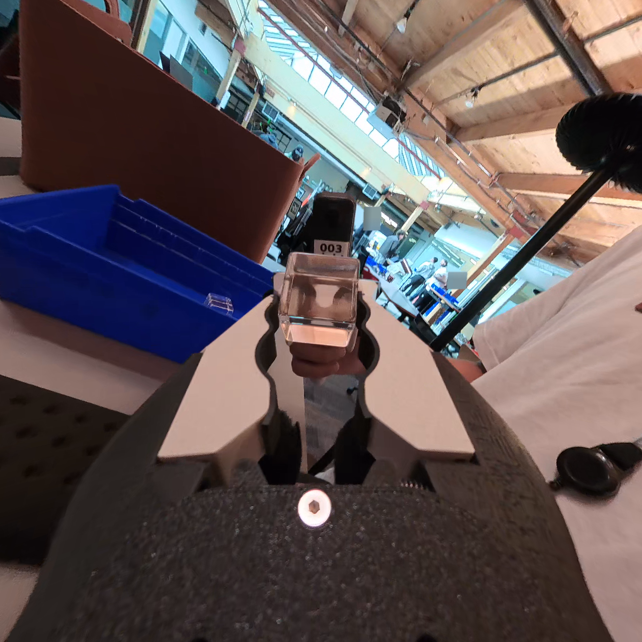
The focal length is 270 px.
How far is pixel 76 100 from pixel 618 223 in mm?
5665

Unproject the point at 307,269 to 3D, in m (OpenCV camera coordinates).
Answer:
(-0.007, -0.026, 0.135)

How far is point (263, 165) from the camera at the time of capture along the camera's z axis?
1.494 ft

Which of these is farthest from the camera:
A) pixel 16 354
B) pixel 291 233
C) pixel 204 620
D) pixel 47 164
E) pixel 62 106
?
pixel 291 233

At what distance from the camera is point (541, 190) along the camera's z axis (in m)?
3.990

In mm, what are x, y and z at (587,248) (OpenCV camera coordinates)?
(4607, -1251, 4653)

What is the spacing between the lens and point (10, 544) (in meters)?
0.155

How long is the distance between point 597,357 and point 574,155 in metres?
1.058

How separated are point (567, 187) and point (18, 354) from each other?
17.618 feet

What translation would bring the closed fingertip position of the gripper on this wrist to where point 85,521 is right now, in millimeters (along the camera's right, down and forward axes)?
(-45, 52, -102)

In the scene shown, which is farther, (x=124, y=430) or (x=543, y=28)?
(x=543, y=28)

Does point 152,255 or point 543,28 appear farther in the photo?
point 543,28

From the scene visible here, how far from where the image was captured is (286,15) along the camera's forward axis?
3772 millimetres

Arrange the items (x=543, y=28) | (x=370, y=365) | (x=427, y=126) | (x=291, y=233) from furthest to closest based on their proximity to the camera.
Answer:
(x=427, y=126) > (x=291, y=233) > (x=543, y=28) > (x=370, y=365)

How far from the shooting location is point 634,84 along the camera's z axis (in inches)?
90.24

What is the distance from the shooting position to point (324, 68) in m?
4.976

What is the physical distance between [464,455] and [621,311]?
0.307 m

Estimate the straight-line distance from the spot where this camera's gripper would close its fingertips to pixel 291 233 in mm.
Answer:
3509

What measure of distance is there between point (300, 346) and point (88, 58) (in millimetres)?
481

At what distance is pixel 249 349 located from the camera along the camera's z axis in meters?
0.094

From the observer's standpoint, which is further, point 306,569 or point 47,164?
point 47,164

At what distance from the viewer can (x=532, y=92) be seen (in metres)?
3.062

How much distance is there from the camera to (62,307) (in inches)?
11.37

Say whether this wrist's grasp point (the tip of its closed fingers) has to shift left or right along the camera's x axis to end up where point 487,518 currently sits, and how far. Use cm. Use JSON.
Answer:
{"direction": "right", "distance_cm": 3.2}

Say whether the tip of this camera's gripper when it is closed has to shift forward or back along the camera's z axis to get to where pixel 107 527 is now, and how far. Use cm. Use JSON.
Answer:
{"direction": "back", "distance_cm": 10.2}

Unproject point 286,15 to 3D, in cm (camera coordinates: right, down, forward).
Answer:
(-48.4, -427.8, 376.8)

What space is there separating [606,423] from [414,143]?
5.976 metres
